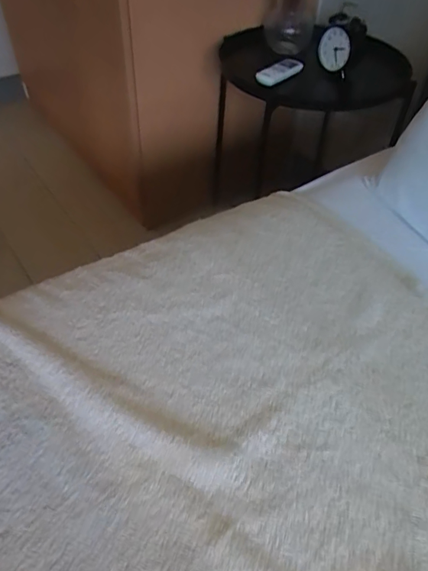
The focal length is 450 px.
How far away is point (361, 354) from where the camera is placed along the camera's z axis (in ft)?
1.630

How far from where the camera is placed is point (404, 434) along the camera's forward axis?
43.8 centimetres

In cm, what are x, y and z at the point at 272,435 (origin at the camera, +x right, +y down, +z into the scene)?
(5.8, 14.8, 44.5)

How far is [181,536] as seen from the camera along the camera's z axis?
1.259 feet

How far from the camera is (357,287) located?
1.871ft

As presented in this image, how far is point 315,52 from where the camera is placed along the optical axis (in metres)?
1.009

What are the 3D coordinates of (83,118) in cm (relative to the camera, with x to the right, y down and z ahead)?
(-44.9, -57.4, 157.2)

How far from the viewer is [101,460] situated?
41.9 centimetres

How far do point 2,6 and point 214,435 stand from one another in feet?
5.466

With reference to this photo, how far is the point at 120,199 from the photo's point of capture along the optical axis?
4.607 ft

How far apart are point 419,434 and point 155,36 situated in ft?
4.408

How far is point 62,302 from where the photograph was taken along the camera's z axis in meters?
0.531

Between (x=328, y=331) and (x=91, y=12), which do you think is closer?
(x=328, y=331)

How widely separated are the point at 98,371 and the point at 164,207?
948 millimetres

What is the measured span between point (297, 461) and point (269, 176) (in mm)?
1187

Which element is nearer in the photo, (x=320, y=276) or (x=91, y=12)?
(x=320, y=276)

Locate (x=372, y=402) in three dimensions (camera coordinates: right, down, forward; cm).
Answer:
(16.3, 12.0, 46.3)

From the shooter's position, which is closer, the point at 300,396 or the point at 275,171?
the point at 300,396

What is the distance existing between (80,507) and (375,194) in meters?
0.598

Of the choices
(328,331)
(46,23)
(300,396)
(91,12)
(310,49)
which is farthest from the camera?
(46,23)

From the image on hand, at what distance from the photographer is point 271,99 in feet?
2.994

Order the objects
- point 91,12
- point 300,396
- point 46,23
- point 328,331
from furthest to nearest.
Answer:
1. point 46,23
2. point 91,12
3. point 328,331
4. point 300,396

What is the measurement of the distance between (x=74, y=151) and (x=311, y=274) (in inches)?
48.64
